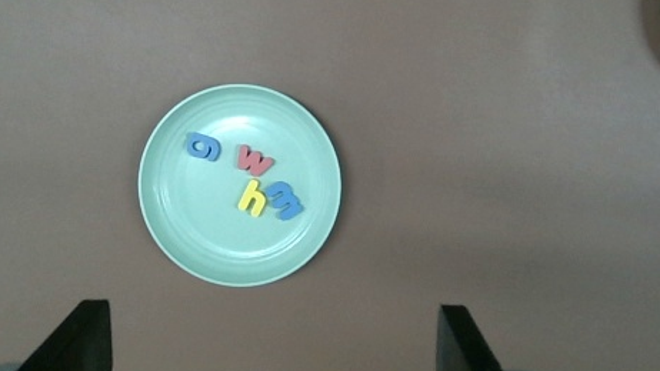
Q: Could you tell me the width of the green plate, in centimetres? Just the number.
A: 19.8
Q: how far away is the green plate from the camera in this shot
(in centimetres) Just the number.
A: 56.5
